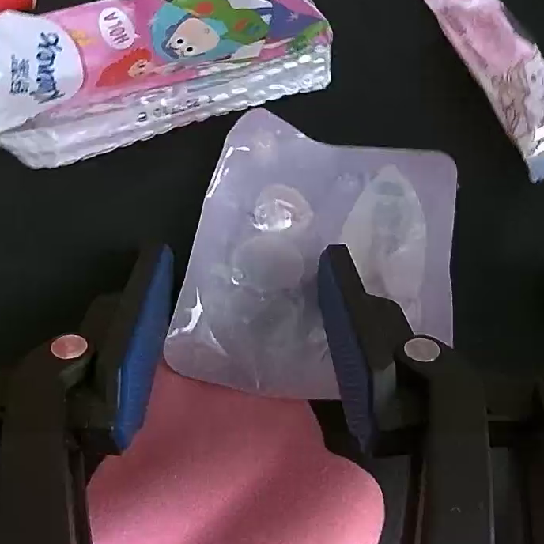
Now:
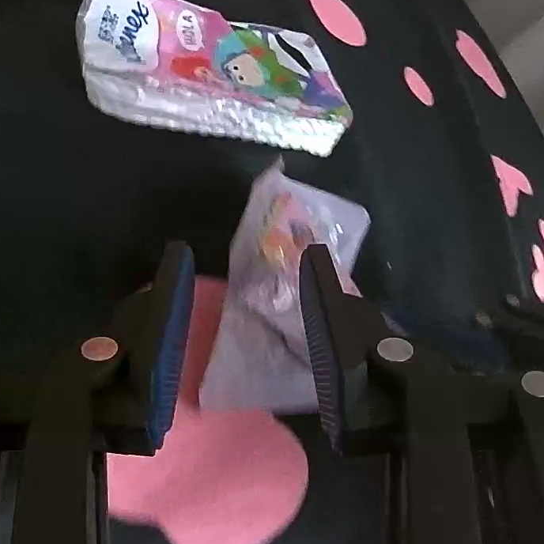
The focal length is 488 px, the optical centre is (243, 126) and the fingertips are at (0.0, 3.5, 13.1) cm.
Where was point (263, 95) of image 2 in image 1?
[217, 56]
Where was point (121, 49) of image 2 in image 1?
[36, 93]
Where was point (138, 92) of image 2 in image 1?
[50, 134]
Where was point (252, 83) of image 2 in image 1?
[204, 48]
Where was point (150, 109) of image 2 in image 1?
[73, 145]
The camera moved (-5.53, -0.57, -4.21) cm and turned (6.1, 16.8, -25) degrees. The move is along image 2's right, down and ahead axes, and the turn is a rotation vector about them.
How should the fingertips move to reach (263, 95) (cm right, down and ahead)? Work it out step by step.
In image 1: (217, 56)
Lens distortion: small
Corrected for the turn = (217, 56) rotated by (-6.1, -16.8, 25) degrees = (96, 69)
Disparity in x = 96 - 263 = -167 px
Pixels from centre = 96 - 243 = -147 px
Depth = (focal length * move right - pixels from centre * move ahead) / disparity = (488 * (-5.53) - (-147) * (-4.21)) / (-167) = (-2698.64 - 618.87) / (-167) = -3317.51 / (-167) = 19.9 cm
Right of the camera = (x - centre x) * depth / focal length = (263 - 243) * 19.9 / 488 = 0.8 cm
Down from the camera = (y - centre y) * depth / focal length = (95 - 126) * 19.9 / 488 = -1.3 cm
From the fingertips = (right, down, depth) - fingertips = (0.8, -1.3, 19.9) - (0.0, 3.5, 13.1) = (0.8, -4.8, 6.8) cm
Between the fingers? no
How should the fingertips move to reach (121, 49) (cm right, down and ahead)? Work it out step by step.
In image 1: (36, 93)
Lens distortion: noticeable, but triangulation still works here
Corrected for the turn = (36, 93) rotated by (-6.1, -16.8, 25) degrees = (-124, 9)
Disparity in x = -124 - 121 = -245 px
Pixels from centre = -124 - 243 = -367 px
Depth = (focal length * move right - pixels from centre * move ahead) / disparity = (488 * (-5.53) - (-367) * (-4.21)) / (-245) = (-2698.64 - 1545.07) / (-245) = -4243.71 / (-245) = 17.3 cm
Right of the camera ≈ -4.5 cm
Down from the camera ≈ -2.8 cm
From the fingertips = (right, down, depth) - fingertips = (-4.5, -2.8, 17.3) - (0.0, 3.5, 13.1) = (-4.5, -6.3, 4.2) cm
Between the fingers? no
